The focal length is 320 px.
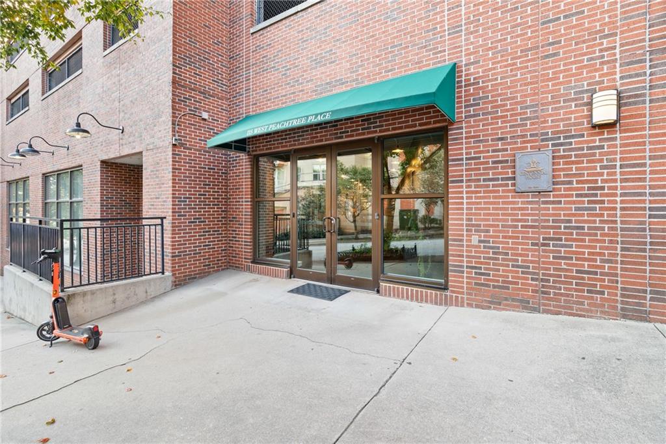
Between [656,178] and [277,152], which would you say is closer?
[656,178]

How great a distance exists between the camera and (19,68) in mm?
12312

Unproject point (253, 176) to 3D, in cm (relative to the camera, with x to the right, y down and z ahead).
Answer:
(-165, -96, 675)

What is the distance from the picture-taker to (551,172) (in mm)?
3721

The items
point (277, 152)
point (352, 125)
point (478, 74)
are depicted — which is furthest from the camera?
point (277, 152)

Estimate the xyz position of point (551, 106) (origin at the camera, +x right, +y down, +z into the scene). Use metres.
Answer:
(2.52, -1.34, 3.75)

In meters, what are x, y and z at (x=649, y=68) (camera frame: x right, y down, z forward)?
(3.21, -1.55, 3.29)

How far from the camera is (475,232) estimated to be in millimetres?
4207

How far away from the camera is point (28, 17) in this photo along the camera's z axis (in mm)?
5566

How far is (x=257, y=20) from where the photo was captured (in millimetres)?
6852

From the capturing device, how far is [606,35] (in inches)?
138

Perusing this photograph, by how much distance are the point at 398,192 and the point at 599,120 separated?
2463 millimetres

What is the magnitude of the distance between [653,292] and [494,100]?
8.74ft

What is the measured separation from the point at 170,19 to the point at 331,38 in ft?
10.5

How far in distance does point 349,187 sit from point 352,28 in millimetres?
2589

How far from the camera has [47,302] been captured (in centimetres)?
508

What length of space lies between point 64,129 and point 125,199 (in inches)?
134

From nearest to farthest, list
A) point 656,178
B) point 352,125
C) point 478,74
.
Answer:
1. point 656,178
2. point 478,74
3. point 352,125

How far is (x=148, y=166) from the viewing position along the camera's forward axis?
6.50m

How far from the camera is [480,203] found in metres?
4.16

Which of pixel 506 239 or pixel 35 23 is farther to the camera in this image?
pixel 35 23

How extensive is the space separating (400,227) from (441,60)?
7.89ft

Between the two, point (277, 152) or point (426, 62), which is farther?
point (277, 152)
